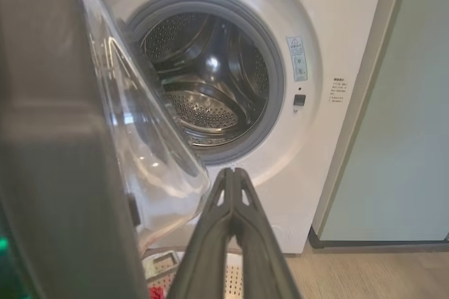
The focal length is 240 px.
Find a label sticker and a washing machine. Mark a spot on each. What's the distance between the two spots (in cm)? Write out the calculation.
Label sticker: at (295, 42), depth ~ 41.9 cm
Washing machine: at (251, 44), depth ~ 42.1 cm
Difference across the image ~ 7.9 cm
Depth difference = 42.1 - 41.9 = 0.2 cm
Distance = sqrt(difference across the image**2 + depth difference**2) = sqrt(7.9**2 + 0.2**2) = 7.9 cm
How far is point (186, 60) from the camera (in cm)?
42.7
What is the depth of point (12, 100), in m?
0.066
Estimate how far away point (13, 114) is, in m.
0.066
